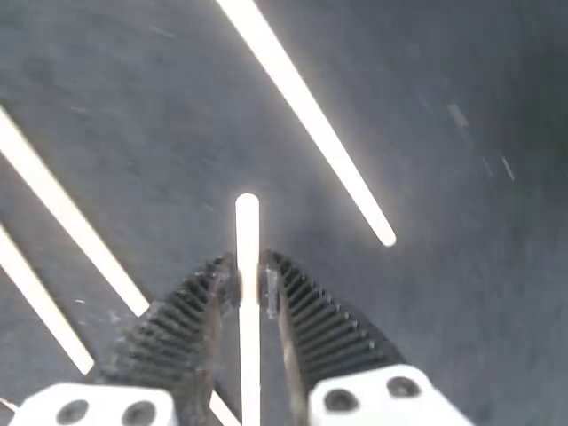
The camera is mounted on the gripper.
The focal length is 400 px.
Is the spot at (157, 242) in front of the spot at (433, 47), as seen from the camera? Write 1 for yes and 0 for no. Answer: 0
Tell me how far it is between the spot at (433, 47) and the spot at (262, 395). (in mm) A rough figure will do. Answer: About 162 mm.
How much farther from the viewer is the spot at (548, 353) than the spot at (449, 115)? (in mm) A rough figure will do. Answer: About 50 mm.
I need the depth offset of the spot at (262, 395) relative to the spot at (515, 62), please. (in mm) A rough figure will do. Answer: About 60 mm.
